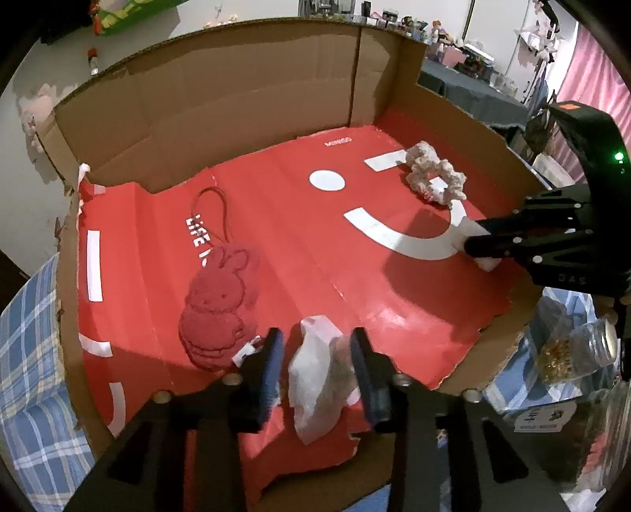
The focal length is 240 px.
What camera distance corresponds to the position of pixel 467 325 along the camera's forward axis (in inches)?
5.66

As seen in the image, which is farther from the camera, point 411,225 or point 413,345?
point 411,225

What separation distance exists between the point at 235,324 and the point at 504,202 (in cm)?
27.0

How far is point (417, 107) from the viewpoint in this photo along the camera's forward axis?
223 mm

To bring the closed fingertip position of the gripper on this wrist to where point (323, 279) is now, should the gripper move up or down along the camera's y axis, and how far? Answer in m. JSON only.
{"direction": "up", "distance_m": 0.031}

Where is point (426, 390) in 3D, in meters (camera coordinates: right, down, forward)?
(0.038, 0.041, 0.071)

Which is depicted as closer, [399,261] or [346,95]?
[399,261]

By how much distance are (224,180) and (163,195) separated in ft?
0.206

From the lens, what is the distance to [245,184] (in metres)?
0.196

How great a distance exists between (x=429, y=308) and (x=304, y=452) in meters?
0.118

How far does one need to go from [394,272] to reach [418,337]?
48 millimetres

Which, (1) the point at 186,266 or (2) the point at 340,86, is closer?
(1) the point at 186,266

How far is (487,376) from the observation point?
95 mm

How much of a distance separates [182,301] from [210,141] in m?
0.146

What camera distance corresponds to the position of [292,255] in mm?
164

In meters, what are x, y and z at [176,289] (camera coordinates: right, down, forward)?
(-0.095, 0.011, 0.145)

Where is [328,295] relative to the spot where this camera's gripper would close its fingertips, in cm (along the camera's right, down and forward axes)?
(0.8, -2.1, 2.0)

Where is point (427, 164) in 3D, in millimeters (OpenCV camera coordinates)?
(103, -100, 190)

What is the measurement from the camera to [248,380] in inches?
3.14

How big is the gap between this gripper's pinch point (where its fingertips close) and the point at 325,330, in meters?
0.007

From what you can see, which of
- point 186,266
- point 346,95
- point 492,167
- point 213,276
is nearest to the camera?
point 213,276

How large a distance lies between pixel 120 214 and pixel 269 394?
17.3 cm

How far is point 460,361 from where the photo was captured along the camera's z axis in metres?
0.123

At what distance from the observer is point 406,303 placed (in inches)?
5.95

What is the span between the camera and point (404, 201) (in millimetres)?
202

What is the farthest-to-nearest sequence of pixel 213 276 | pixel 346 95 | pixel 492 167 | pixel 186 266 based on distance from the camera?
pixel 346 95
pixel 492 167
pixel 186 266
pixel 213 276

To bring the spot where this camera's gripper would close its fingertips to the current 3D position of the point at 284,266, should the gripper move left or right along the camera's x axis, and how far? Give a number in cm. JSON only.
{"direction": "left", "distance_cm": 2.1}
